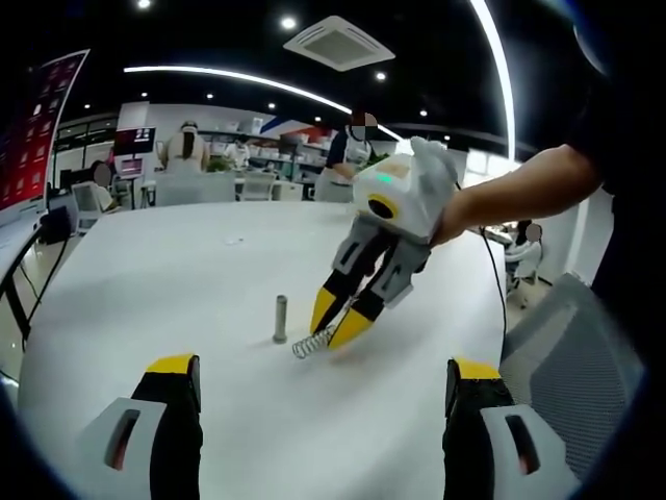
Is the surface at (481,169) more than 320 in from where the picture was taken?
nope

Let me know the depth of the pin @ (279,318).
22.2 cm

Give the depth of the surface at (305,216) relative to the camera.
94.0 cm

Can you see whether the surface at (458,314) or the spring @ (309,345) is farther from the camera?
the surface at (458,314)

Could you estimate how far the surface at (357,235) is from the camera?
21.7 cm

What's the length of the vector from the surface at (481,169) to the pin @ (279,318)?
557.2 cm

